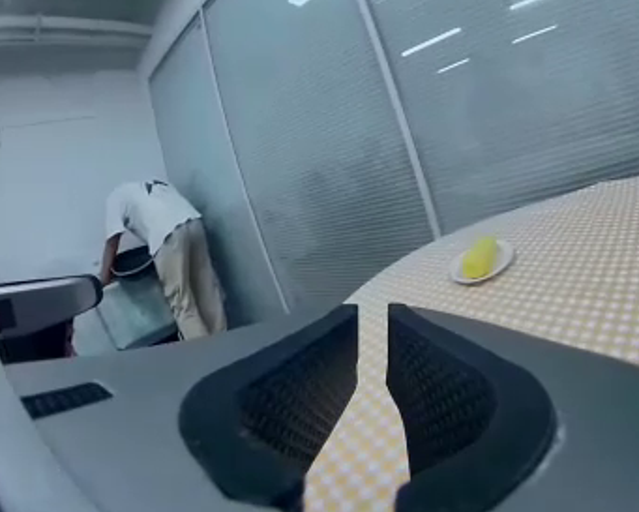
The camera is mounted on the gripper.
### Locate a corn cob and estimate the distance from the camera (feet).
x=476, y=259, 1.6ft

